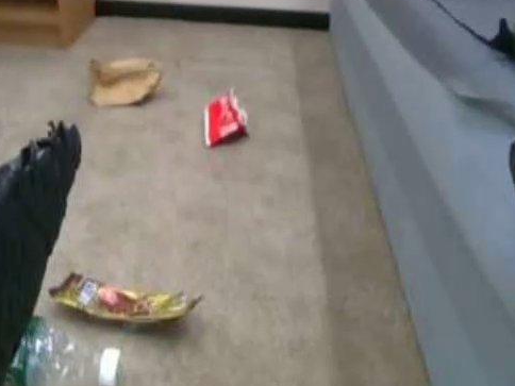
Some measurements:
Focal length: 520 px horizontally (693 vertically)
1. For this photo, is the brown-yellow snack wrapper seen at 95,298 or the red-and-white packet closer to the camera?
the brown-yellow snack wrapper
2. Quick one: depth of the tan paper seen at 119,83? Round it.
126 centimetres
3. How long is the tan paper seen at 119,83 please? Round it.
17 centimetres
